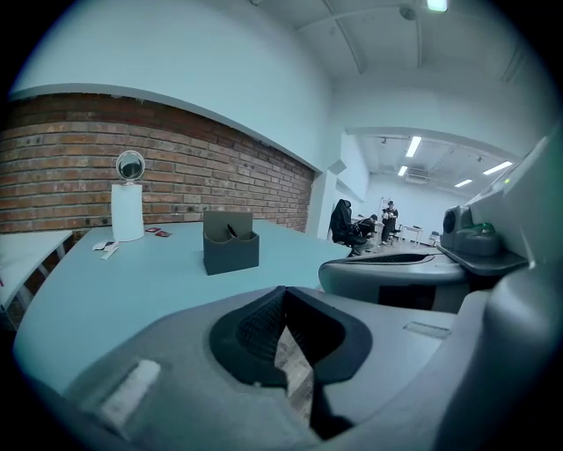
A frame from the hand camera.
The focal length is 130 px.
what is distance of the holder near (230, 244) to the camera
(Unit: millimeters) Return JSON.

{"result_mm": 338}

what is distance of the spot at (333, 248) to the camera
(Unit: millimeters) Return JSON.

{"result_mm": 681}

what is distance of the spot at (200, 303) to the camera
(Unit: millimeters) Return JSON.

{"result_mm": 216}

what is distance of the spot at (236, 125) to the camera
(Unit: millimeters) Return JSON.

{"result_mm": 714}

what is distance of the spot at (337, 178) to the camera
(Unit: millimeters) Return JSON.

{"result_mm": 2084}

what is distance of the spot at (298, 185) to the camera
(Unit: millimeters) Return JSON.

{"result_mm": 1544}

